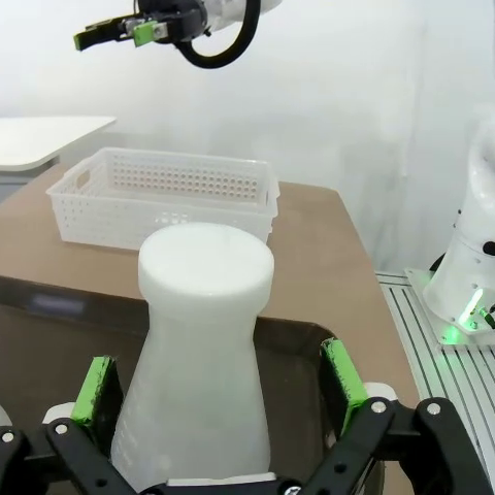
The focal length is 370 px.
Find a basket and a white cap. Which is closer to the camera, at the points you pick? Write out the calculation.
Basket: at (200, 190), depth ≈ 61.5 cm
White cap: at (207, 272), depth ≈ 12.0 cm
Depths: 12.0 < 61.5
Closer to the camera: white cap
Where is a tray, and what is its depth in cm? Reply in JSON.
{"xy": [42, 332], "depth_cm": 32.9}
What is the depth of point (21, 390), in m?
0.270
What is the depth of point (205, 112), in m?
1.438
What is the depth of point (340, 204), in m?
0.649
